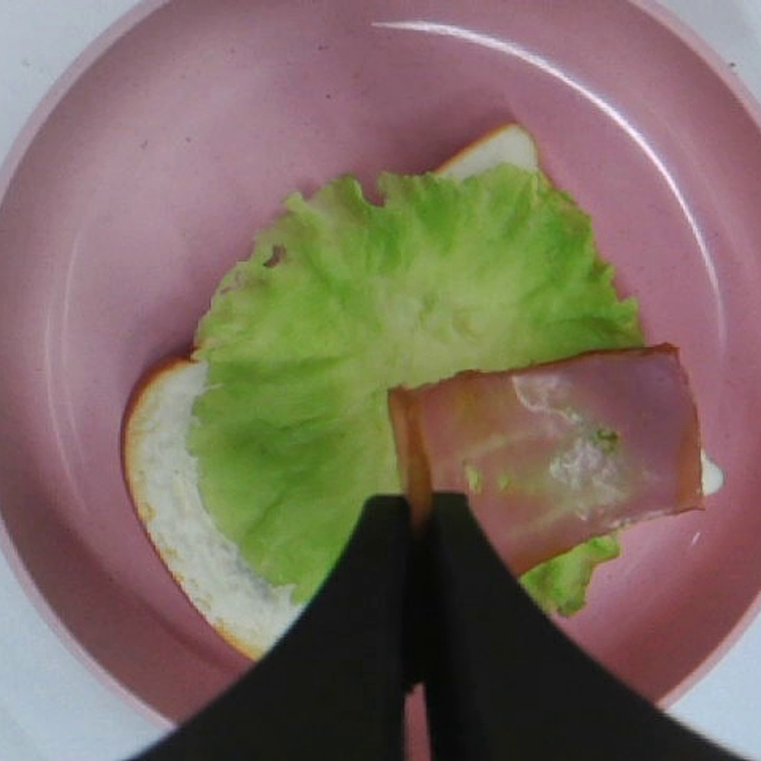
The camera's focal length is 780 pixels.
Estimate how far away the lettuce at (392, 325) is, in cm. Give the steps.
True size ≈ 11.2 cm
Edges: (200, 473), (565, 194)
Size in pixels = √((565 − 200)² + (473 − 194)²) = 459 px
Depth = focal length × true size / size in pixels = 780 × 11.2 / 459 = 19.0 cm
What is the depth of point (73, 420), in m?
0.202
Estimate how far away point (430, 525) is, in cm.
10.5
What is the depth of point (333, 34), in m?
0.199
